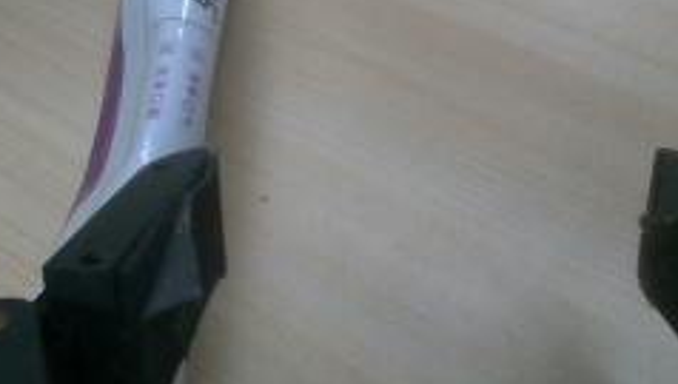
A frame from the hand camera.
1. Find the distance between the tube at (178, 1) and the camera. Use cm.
Approximately 14.0 cm.
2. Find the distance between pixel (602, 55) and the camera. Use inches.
Close to 6.1 in.
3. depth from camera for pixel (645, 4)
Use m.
Depth: 0.162 m.
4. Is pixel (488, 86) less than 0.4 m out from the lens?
Yep.
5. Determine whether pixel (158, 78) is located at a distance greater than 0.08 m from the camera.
Yep.
